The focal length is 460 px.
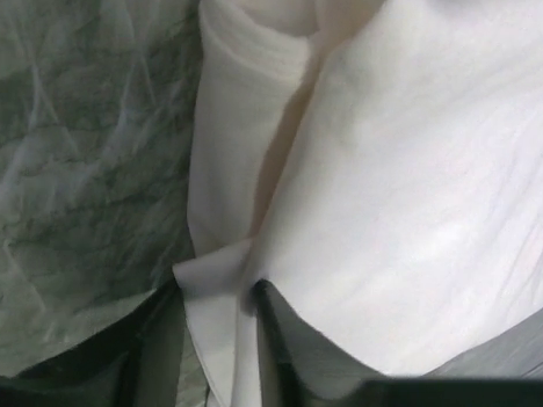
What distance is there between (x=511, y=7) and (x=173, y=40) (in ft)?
0.277

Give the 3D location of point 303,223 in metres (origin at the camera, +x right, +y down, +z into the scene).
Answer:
(0.009, 0.006, 0.131)

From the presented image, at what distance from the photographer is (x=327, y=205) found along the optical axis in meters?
0.133

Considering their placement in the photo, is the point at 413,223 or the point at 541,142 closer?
the point at 413,223

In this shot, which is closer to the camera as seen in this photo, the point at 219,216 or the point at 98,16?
the point at 98,16

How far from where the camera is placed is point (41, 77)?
0.316ft

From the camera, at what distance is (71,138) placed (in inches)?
4.21

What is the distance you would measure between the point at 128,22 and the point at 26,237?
5.9 centimetres

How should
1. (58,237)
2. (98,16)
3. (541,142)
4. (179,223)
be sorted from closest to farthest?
(98,16) < (58,237) < (179,223) < (541,142)

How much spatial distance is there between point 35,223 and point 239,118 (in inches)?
2.32

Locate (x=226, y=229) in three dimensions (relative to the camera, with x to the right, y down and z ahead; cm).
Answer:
(-1.3, 0.8, 13.3)

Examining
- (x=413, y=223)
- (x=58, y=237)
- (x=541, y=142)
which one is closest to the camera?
(x=58, y=237)

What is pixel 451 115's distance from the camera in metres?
0.140

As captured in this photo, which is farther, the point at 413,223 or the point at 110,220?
the point at 413,223

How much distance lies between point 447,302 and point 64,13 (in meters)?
0.189

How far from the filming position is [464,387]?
3.3cm

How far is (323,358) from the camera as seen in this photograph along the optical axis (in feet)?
0.271

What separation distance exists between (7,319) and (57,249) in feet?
0.087

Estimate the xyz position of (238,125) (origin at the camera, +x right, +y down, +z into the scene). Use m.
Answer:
(-0.008, -0.019, 0.116)

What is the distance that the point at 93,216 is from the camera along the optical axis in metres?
0.121

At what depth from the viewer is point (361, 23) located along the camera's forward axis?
106 millimetres

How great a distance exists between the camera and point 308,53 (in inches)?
4.26

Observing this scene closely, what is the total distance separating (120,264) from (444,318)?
157 millimetres
